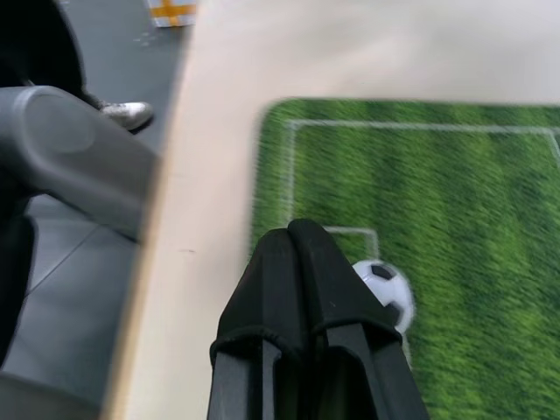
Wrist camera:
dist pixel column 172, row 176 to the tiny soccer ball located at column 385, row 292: 3.6 inches
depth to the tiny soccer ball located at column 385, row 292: 3.8 inches
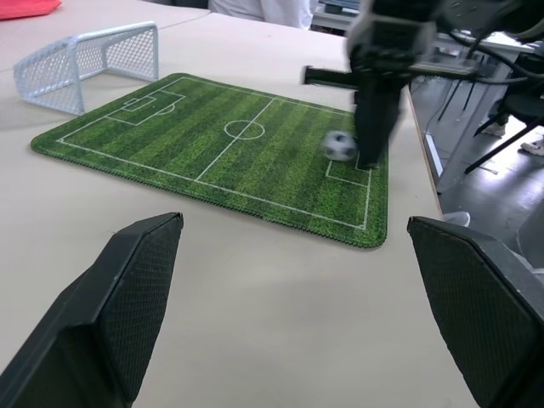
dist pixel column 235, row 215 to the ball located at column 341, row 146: 4.5 inches
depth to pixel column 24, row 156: 8.5 inches
